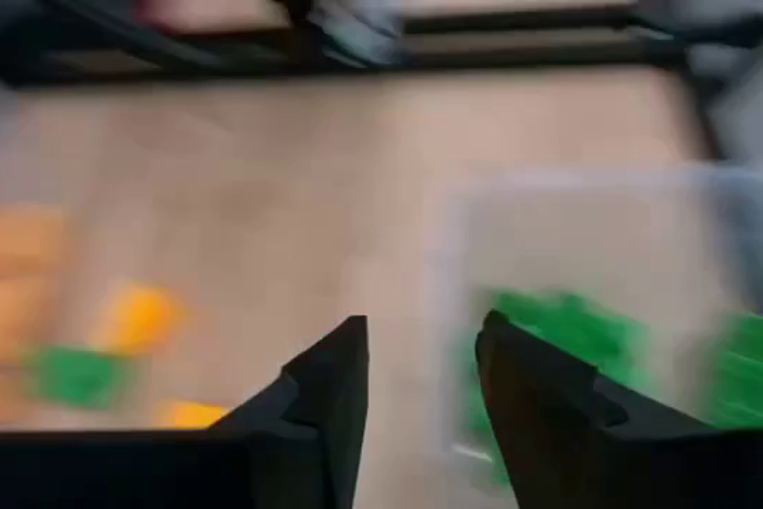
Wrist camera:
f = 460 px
Prompt: In photo terms, if a rope tied to the green block at pixel 78,373 is pulled rightwards, does the green block at pixel 78,373 move toward the centre or away from the centre?
A: away from the centre
B: toward the centre
Response: B

Prompt: On a centred gripper, which side is a bumper pad against the green block at pixel 78,373 least needed, right or left?
A: right
B: left
Response: A

